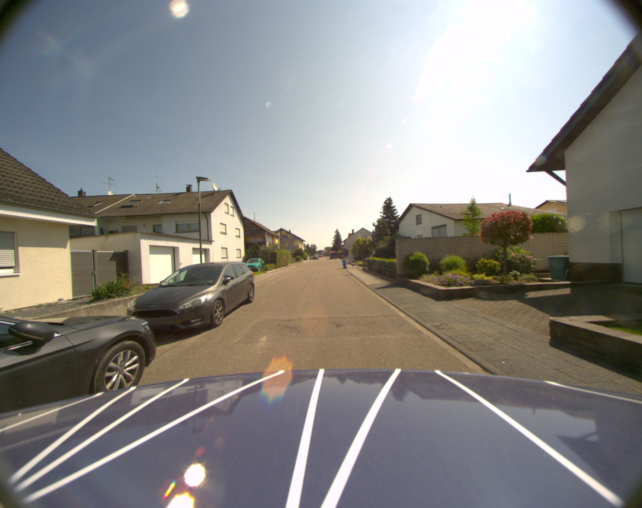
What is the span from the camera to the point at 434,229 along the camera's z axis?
83.1 feet

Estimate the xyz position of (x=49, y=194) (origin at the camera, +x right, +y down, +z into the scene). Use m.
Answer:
(-9.54, -2.15, 7.87)

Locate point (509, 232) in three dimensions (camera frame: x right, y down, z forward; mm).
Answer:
(6197, -798, 7449)

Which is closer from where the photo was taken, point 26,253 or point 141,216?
point 26,253

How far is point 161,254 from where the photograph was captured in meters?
12.5

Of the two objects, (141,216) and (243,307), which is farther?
(141,216)

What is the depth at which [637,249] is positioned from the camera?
6.30m

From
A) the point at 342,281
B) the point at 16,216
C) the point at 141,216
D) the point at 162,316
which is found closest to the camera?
the point at 162,316

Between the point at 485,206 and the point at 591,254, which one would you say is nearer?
the point at 591,254

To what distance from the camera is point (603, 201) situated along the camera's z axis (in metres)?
6.73

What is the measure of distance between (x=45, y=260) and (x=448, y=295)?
12.8 metres

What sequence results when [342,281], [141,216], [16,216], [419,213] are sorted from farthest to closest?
[419,213] > [141,216] > [342,281] > [16,216]

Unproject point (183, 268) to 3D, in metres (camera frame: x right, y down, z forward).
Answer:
(-8.54, 0.74, 13.90)

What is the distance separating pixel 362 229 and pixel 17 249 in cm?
7676

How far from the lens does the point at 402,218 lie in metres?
31.3

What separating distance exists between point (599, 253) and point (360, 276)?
10.5 metres

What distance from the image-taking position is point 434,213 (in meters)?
24.4

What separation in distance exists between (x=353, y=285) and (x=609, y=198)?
9185 mm

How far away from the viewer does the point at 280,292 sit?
10404 millimetres

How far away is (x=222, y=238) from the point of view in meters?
26.0

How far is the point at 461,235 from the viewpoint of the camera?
22310mm

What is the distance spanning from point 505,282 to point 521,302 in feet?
5.78

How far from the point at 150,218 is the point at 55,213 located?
20761 millimetres
